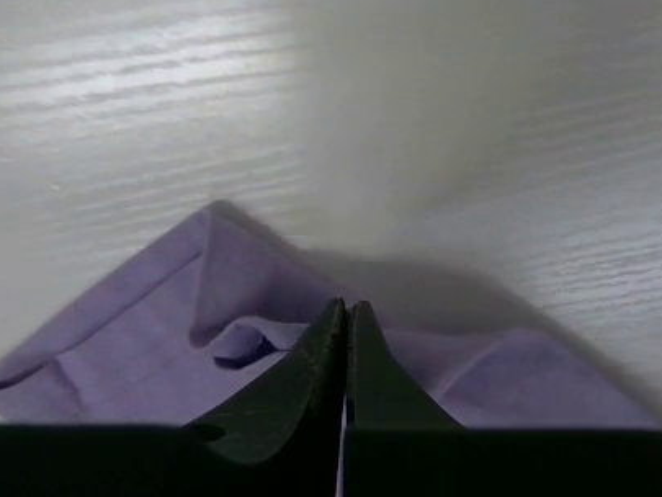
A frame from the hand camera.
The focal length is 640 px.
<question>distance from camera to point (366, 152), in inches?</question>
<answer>Around 6 in.</answer>
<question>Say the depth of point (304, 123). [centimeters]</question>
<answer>Somewhere near 15 cm.</answer>
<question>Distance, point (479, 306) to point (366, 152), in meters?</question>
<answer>Somewhere around 0.05 m.</answer>
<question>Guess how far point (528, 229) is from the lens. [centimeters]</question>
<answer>The depth is 16 cm.</answer>
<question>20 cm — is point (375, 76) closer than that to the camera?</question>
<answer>yes</answer>
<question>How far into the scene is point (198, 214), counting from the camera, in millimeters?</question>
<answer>Close to 164 mm.</answer>
